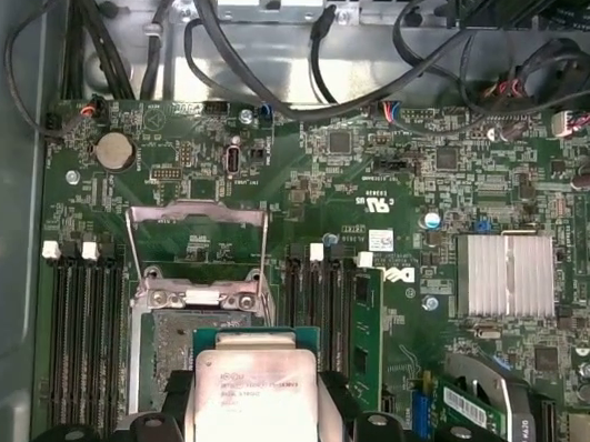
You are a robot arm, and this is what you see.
Teleop here, how wide is the silver heatsink so I can set the jaws in centimetres? Answer: 4.6
Give me the range from the camera to the silver heatsink. I need it in centimetres. Answer: 22.3
